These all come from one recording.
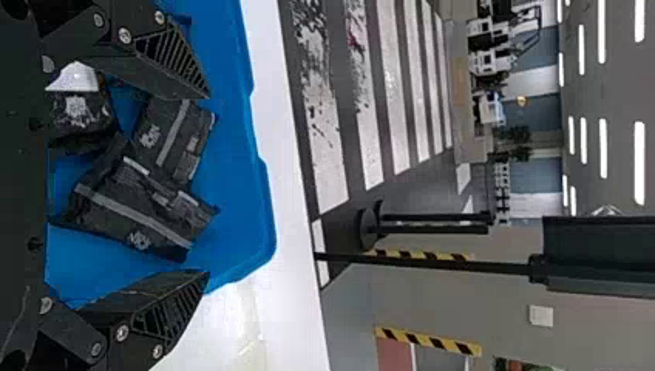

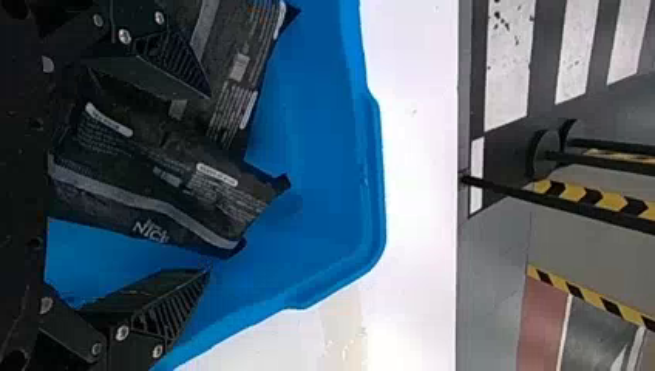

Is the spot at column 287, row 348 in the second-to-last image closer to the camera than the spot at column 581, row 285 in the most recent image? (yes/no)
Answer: yes
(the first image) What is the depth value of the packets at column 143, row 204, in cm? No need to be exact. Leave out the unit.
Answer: 30
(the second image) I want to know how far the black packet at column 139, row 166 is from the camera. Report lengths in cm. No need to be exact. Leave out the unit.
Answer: 17
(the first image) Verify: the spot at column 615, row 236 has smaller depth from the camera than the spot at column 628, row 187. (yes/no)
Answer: yes
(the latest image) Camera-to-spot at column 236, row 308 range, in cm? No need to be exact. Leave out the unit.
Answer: 20
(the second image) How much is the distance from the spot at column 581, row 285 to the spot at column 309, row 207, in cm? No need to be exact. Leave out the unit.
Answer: 250
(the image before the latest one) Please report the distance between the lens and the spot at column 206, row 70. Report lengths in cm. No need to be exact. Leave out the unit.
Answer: 39
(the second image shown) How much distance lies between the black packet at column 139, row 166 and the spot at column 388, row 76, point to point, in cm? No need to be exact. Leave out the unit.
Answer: 22
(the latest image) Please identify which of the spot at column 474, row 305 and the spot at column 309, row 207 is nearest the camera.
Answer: spot at column 309, row 207
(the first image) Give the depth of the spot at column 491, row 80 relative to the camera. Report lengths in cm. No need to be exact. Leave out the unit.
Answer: 934
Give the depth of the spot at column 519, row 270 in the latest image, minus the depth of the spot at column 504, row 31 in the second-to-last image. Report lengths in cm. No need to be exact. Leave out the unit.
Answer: -603
